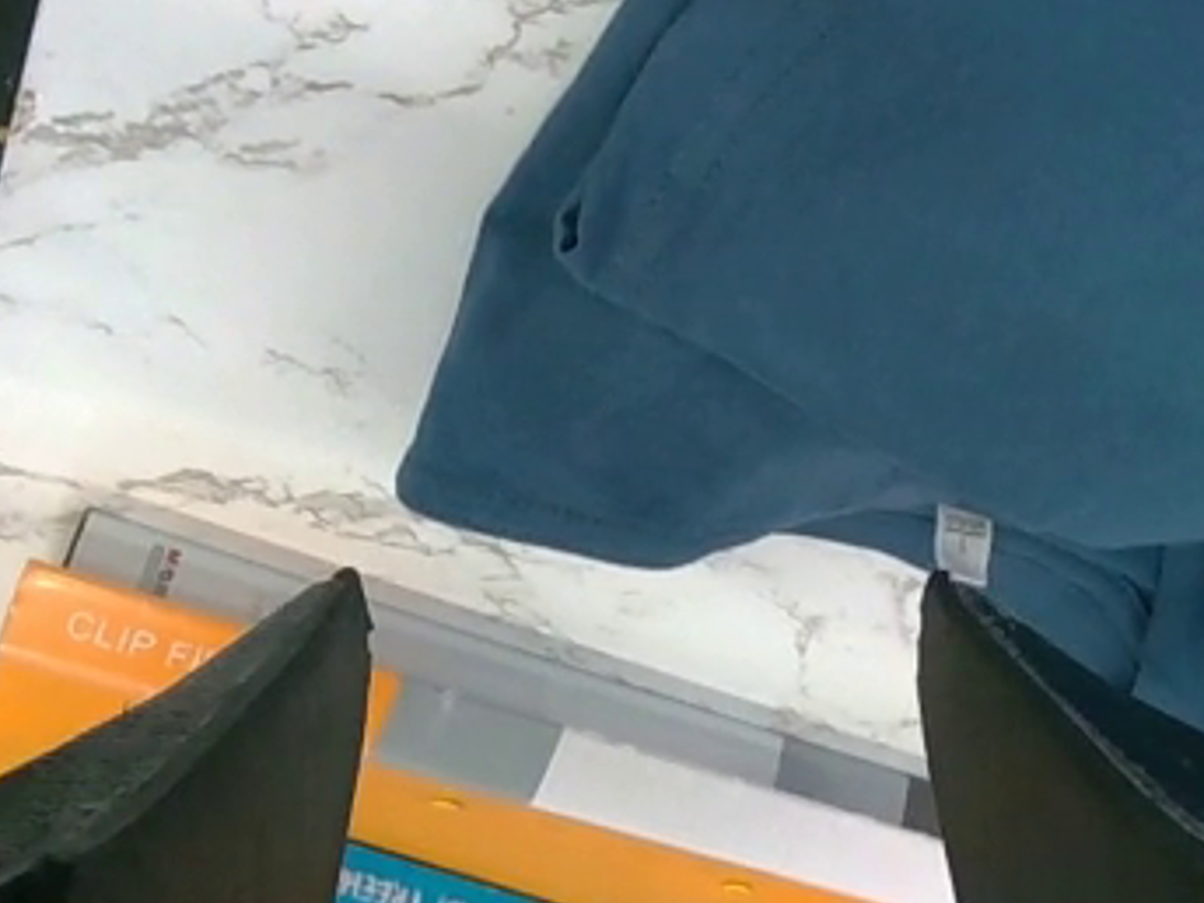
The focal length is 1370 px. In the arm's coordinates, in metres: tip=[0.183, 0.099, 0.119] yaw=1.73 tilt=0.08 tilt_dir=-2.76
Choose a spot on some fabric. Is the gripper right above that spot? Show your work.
Fabric: at (1170, 113)
Where the gripper would land: (650, 93)
Gap right in the image: about 0.086 m
Gap up in the image: about -0.003 m
Image right, in the arm's axes = (cos(yaw), sin(yaw)) = (cos(1.73), sin(1.73)) = (-0.159, 0.987)
Image up, in the arm's axes = (-sin(yaw), cos(yaw)) = (-0.987, -0.159)
Move = gap right * image right + gap up * image up = 0.086 * (-0.159, 0.987) + (-0.003) * (-0.987, -0.159) = (-0.011, 0.085) m
Goal = tip + move = (0.183, 0.099) + (-0.011, 0.085) = (0.172, 0.184) m
Distance to move = sqrt((-0.011)^2 + 0.085^2) = 0.086 m
Lined up (within 0.02 m)? 0.086 >= 0.02, so no
